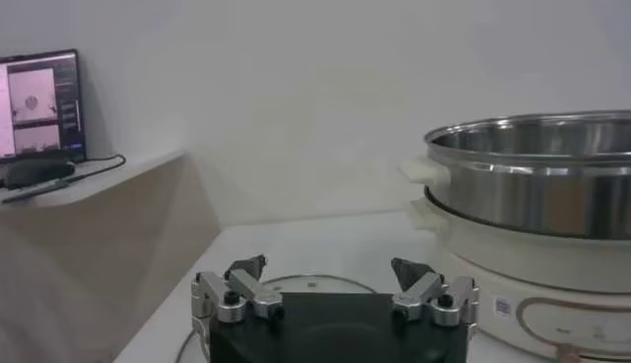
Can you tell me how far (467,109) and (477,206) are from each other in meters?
0.425

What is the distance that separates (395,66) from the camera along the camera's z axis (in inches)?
27.01

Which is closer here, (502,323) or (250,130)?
(502,323)

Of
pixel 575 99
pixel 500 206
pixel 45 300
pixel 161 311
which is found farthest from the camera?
pixel 45 300

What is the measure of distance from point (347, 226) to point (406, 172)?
341mm

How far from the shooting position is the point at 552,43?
62.6 centimetres

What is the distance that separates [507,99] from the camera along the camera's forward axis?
2.202 feet

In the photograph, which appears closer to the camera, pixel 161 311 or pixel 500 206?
pixel 500 206

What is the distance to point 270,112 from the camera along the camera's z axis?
2.434ft

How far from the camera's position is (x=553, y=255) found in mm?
297

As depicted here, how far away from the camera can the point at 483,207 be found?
33.4cm

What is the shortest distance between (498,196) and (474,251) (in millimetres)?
77

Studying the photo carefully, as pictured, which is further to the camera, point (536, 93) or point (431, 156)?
point (536, 93)

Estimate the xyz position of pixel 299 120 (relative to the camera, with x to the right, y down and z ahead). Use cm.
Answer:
(-4.1, -14.1, 74.0)

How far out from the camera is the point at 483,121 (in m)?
0.518

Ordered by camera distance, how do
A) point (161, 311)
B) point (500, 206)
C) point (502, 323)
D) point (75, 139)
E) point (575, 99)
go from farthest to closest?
point (75, 139) > point (575, 99) > point (161, 311) > point (502, 323) > point (500, 206)

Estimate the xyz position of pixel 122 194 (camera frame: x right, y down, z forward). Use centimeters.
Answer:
(-49.6, 3.1, 82.3)

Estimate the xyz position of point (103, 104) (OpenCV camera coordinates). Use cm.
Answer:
(-51.5, -18.9, 77.3)

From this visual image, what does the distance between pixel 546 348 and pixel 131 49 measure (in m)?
0.909

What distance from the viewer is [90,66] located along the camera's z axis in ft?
2.473

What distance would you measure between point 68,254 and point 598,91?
4.348 ft

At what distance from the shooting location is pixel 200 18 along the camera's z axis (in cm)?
70.2

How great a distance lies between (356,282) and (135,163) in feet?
1.569
